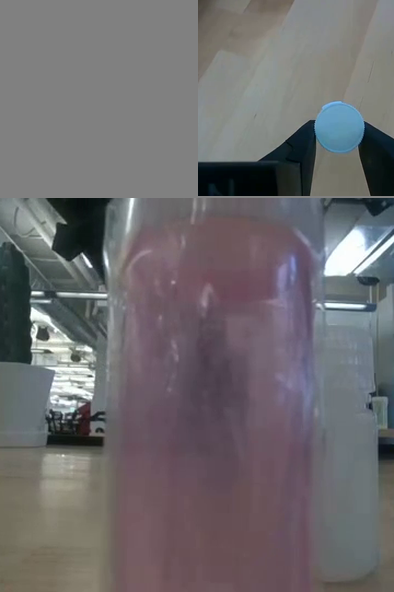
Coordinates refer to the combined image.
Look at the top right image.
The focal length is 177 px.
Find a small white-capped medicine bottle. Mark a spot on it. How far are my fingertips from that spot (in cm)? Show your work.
Where the fingertips would meet: pixel (339, 130), depth ≈ 11.0 cm
Small white-capped medicine bottle: pixel (340, 128), depth ≈ 9.0 cm
Ahead = object depth - fingertip depth = 9.0 - 11.0 = -2.0 cm
Right of the fingertips ≈ -0.1 cm
Down from the fingertips ≈ -0.4 cm
Straight-line distance = √(ahead² + right² + down²) = √((-2.0)² + (-0.1)² + (-0.4)²) = 2.0 cm
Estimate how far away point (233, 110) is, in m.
0.166
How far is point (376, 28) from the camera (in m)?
0.199
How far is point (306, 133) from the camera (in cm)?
8.6
